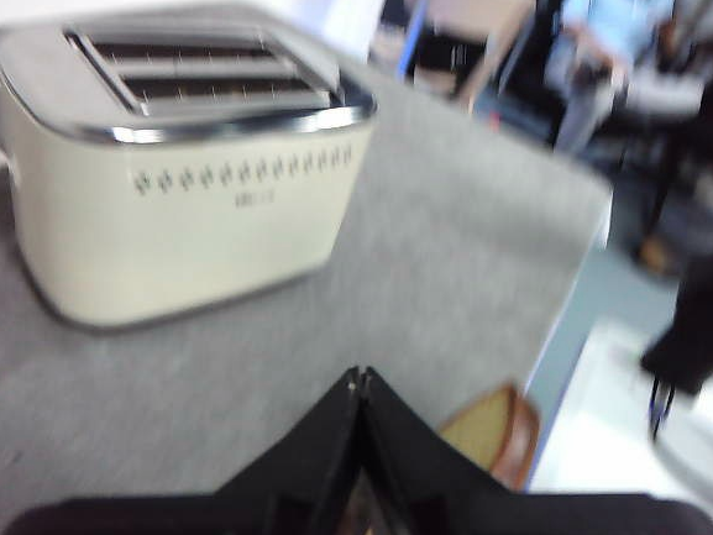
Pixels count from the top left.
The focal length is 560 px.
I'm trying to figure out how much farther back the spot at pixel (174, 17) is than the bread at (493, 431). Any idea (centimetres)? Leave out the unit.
58
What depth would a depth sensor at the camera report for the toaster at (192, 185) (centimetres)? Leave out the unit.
35
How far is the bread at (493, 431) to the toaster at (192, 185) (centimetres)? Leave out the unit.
23
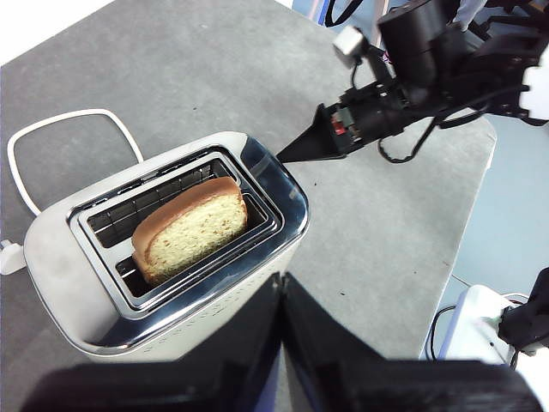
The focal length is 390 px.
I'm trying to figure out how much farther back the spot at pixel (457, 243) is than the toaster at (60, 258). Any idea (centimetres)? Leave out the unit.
32
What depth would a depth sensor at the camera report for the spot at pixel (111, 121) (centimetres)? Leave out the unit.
62
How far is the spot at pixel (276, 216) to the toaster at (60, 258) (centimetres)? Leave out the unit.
19
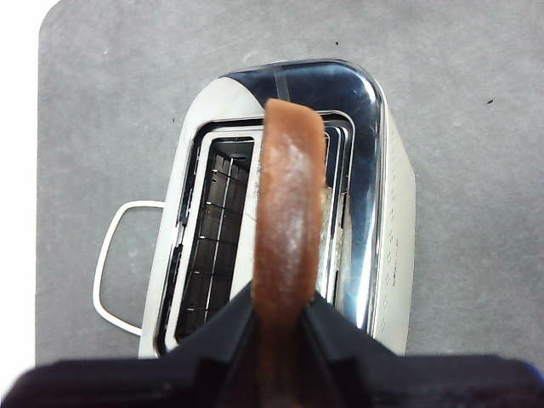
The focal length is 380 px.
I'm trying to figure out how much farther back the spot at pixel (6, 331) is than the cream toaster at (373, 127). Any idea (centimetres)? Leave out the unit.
30
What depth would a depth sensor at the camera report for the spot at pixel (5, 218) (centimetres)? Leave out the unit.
59
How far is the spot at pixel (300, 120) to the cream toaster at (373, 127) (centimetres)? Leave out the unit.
14
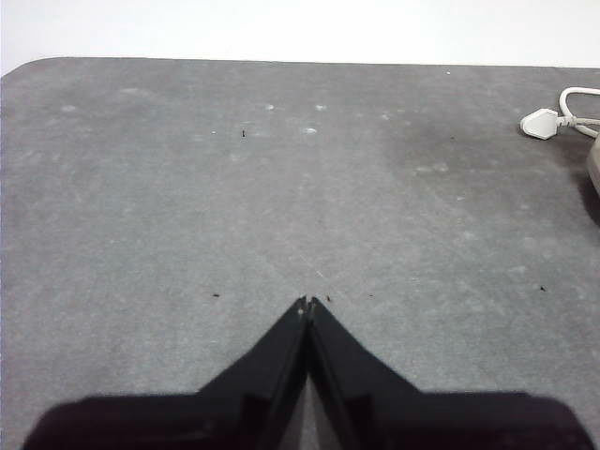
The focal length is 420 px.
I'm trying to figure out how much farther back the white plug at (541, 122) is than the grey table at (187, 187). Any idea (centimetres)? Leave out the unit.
11
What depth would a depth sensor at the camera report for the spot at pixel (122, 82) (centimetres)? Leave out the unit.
57
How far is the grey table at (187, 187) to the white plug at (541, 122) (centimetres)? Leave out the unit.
39
